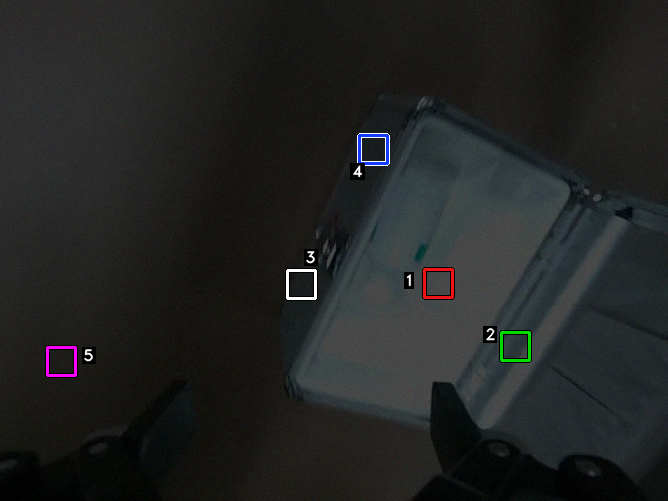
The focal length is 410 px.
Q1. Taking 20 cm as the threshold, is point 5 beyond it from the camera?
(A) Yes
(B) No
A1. A

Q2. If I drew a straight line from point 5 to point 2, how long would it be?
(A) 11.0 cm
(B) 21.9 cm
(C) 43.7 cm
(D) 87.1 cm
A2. C

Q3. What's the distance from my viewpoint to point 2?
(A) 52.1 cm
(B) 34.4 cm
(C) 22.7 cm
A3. B

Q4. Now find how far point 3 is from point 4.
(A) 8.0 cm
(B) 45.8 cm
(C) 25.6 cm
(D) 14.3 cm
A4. D

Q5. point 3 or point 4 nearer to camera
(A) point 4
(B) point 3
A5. A

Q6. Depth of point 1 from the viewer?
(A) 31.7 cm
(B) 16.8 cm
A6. A

